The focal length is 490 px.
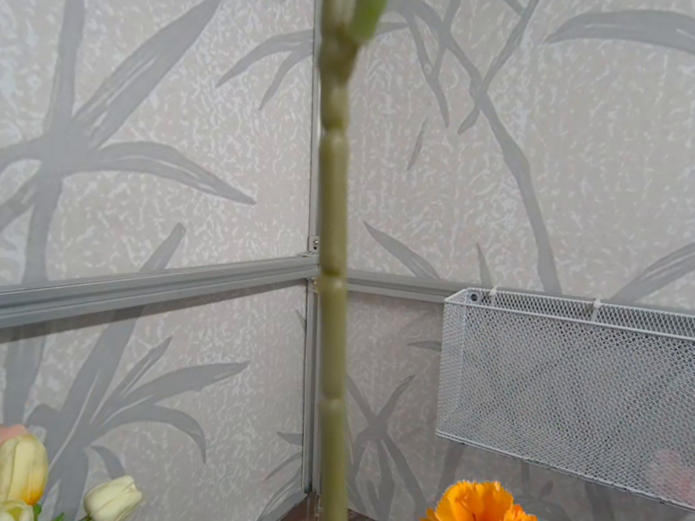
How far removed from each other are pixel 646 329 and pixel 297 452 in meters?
0.582

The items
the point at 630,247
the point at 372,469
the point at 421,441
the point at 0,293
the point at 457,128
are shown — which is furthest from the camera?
the point at 372,469

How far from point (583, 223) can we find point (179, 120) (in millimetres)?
523

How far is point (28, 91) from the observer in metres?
0.456

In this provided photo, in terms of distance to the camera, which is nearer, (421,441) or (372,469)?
(421,441)

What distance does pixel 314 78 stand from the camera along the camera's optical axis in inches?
31.77

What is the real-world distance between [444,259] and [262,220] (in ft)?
0.916

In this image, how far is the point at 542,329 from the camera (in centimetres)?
65.7

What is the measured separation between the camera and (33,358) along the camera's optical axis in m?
0.469

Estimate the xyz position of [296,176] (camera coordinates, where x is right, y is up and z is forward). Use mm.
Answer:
(-81, 121, 793)

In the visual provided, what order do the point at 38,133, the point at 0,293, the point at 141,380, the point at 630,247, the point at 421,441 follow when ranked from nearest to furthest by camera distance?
the point at 0,293 < the point at 38,133 < the point at 141,380 < the point at 630,247 < the point at 421,441

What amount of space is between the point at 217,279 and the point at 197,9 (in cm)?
30.1

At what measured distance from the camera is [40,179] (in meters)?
0.468

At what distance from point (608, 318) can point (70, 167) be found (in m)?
0.630

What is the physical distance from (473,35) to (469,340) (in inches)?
15.55

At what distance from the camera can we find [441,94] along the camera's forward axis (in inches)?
29.01

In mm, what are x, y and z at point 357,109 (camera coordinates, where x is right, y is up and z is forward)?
(16, 220, 806)

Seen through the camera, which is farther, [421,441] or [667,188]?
[421,441]

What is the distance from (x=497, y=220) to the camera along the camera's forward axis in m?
0.706

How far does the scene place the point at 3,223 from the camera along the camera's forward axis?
44.2cm

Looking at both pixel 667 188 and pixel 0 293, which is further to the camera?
pixel 667 188

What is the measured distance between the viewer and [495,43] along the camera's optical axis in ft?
2.281

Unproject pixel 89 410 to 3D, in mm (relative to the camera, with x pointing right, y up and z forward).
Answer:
(-285, -156, 522)
